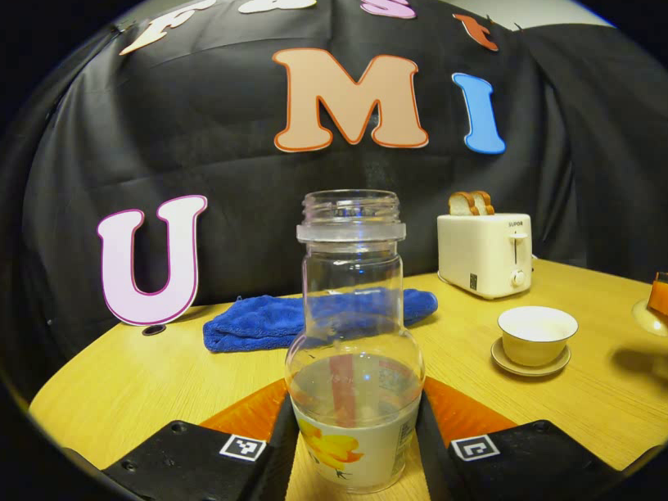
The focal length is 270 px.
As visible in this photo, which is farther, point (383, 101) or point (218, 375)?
point (383, 101)

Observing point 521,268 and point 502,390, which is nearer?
point 502,390

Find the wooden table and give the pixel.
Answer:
(621, 390)

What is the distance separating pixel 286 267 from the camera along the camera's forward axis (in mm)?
635

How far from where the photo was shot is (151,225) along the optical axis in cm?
54.3

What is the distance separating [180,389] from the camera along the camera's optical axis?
9.19 inches

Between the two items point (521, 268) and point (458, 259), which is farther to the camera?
point (458, 259)

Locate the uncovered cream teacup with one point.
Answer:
(536,334)

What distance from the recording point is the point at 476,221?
45.7 cm

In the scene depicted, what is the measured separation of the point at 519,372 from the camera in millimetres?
181

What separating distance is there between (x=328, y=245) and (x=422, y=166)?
0.650 meters

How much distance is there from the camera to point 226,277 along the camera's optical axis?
1.995 feet

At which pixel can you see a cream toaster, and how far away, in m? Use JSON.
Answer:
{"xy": [486, 255], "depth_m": 0.441}

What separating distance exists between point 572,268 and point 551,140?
59.3 centimetres

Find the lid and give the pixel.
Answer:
(654,319)

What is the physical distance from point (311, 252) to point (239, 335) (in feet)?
1.060

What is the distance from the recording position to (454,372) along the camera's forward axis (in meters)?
0.227

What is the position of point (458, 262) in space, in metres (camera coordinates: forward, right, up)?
(0.547, 0.280, -0.029)

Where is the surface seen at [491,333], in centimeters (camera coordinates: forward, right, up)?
(29.9, 21.6, -13.0)

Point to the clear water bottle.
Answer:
(351,291)

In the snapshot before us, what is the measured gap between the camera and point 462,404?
0.281 ft

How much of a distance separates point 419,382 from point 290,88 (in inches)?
25.70

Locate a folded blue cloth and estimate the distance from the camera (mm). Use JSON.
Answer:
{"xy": [245, 324], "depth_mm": 367}
